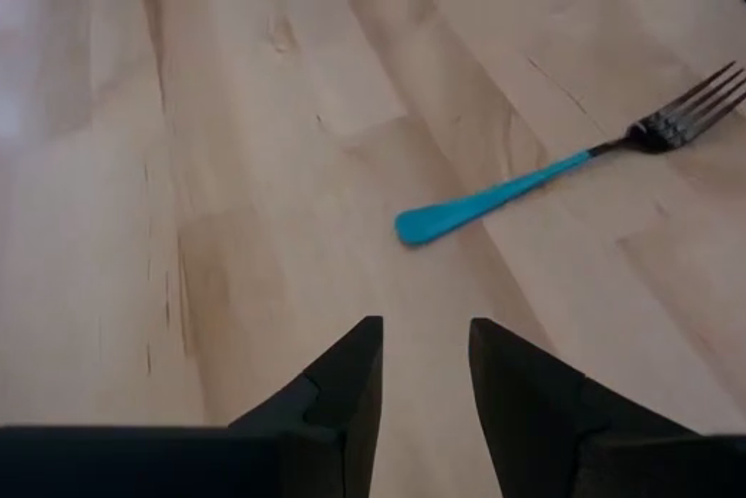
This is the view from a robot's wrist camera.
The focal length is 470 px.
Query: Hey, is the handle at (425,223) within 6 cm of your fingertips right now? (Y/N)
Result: N
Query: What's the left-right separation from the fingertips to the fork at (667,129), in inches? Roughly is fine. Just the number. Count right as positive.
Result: +5
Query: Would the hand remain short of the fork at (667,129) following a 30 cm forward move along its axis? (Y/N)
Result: N
